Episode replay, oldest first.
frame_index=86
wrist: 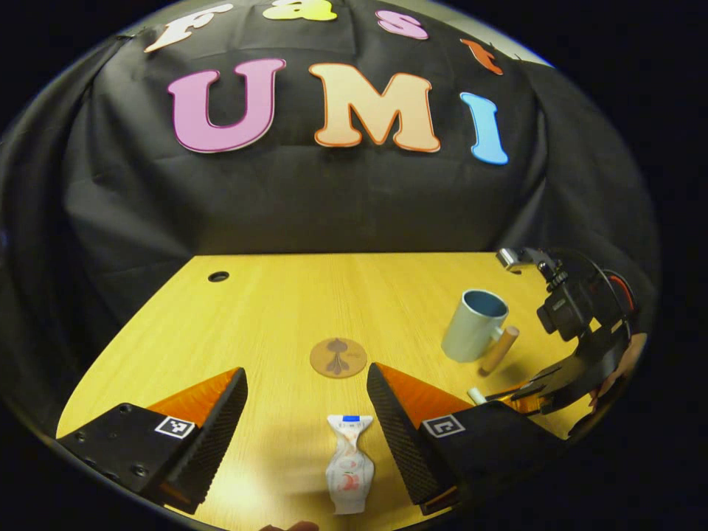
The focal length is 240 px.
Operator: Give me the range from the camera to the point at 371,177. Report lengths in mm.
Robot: 618 mm
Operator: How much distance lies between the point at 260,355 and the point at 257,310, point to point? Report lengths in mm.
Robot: 134 mm
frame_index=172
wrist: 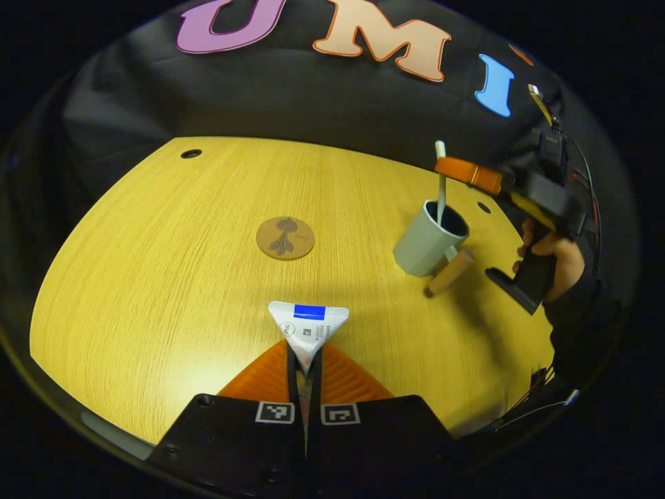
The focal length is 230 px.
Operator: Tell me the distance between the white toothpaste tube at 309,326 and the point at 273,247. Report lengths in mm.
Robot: 177 mm
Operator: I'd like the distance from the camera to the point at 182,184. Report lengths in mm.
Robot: 345 mm
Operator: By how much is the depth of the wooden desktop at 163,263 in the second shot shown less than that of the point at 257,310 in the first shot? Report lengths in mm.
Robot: 193 mm
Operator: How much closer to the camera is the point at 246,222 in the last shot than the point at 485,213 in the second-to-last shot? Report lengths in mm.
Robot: 433 mm
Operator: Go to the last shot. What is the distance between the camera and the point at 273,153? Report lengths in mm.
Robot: 470 mm
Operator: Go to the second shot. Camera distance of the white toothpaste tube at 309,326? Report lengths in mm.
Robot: 127 mm
